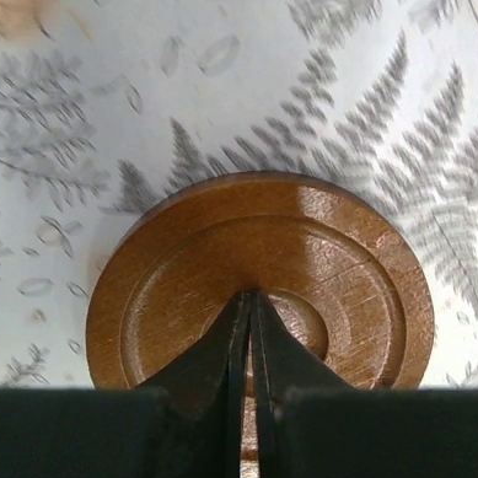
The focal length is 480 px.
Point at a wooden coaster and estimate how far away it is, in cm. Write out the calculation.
Pixel: (290, 236)
Opposite edges: (98, 280), (424, 280)
Size in pixels = 424 - 98 = 326 px
True size ~ 9.8 cm
Depth = focal length * true size / size in pixels = 480 * 9.8 / 326 = 14.4 cm
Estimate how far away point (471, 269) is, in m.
0.16
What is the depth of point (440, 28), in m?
0.13
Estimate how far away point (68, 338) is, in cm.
15.7
